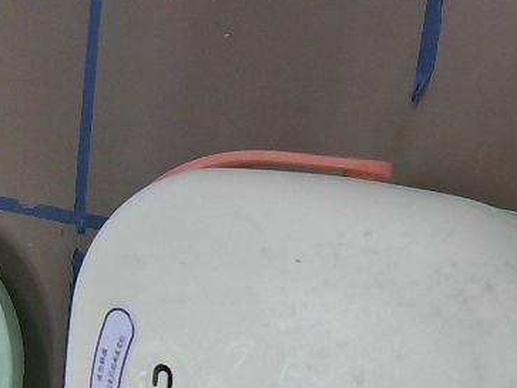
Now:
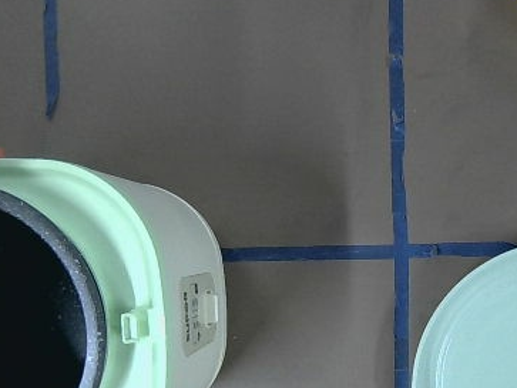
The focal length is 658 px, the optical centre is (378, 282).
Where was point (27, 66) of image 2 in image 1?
[399, 36]
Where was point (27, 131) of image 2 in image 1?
[384, 119]
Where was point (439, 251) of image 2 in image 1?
out of view
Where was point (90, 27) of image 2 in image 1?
out of view
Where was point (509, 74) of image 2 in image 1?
out of view
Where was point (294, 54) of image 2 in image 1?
out of view
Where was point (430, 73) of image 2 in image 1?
out of view
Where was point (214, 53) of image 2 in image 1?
out of view
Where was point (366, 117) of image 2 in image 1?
out of view
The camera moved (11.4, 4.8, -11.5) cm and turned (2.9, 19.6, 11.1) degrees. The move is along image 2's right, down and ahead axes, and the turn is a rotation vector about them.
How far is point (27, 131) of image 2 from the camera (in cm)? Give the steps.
In image 1: (384, 119)
Lens distortion: small
With the camera's turn undone = (384, 119) rotated by (-2.9, -19.6, -11.1) degrees = (122, 169)
Disparity in x = 122 - 27 = 95 px
Pixels from centre = 122 - 378 = -256 px
Depth = (focal length · move right - pixels from centre · move ahead) / disparity = (658 · 11.4 - (-256) · (-11.5)) / 95 = (7501.2 - 2944) / 95 = 4557.2 / 95 = 48.0 cm
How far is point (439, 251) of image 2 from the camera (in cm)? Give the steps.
In image 1: out of view, so can't triangulate
Depth ≈ 46.7 cm
